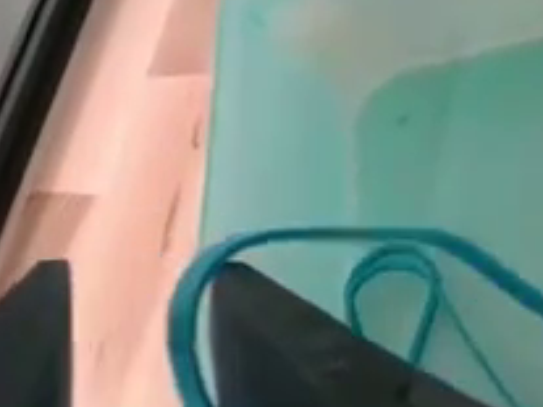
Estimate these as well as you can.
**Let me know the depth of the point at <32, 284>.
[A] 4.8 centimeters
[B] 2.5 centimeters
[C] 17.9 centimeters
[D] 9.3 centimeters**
D

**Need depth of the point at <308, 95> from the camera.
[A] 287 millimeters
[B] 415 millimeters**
A

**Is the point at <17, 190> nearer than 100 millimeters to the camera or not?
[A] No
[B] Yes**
A

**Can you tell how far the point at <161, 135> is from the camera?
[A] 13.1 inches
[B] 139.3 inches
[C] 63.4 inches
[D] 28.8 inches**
A

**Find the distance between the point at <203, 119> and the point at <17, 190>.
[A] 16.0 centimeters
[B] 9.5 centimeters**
B

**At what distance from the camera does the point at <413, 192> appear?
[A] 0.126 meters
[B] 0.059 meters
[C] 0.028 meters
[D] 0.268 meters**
D

